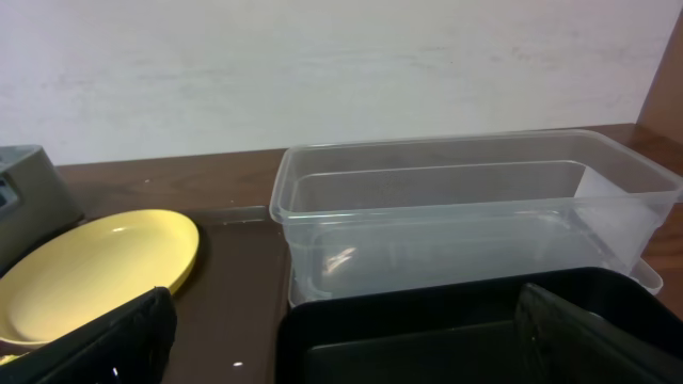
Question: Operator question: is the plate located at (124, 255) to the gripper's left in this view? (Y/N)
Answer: Y.

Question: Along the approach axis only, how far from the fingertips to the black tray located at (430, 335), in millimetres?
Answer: Still 128 mm.

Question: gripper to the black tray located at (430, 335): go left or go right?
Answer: My answer: right.

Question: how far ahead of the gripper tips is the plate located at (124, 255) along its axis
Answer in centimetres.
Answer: Around 24.0 cm forward.

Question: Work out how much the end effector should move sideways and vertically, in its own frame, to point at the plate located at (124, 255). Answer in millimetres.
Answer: It's 236 mm left and 150 mm down in the gripper's frame.

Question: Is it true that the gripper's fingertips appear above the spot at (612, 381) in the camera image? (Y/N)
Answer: Y.

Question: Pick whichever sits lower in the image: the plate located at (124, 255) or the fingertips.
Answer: In the image, the fingertips appear lower than the plate located at (124, 255).

